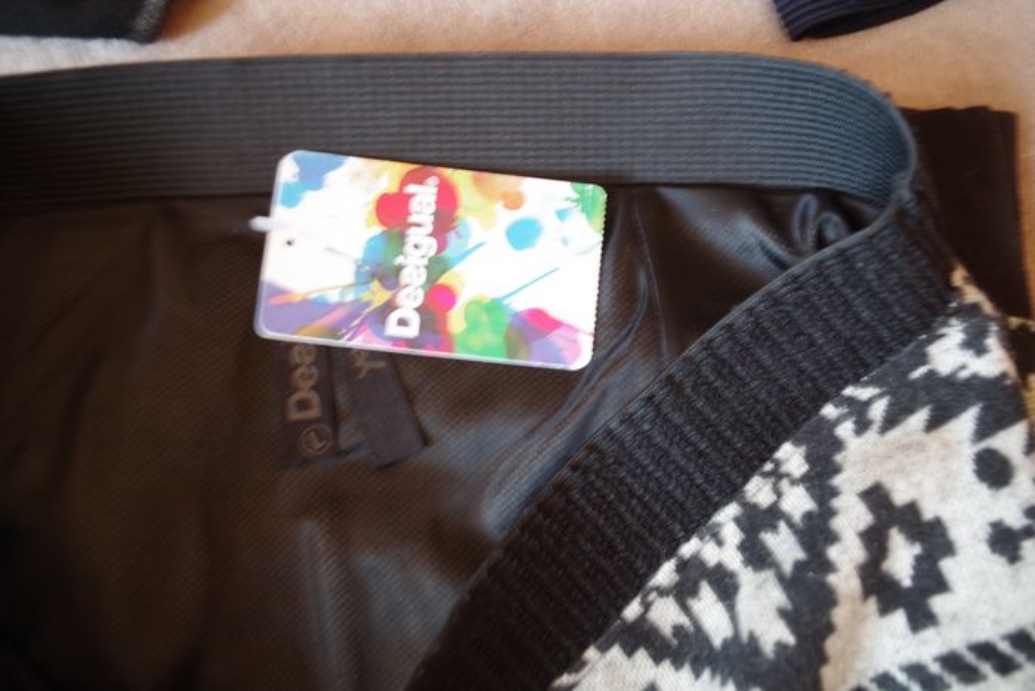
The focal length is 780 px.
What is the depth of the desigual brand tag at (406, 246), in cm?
22.7
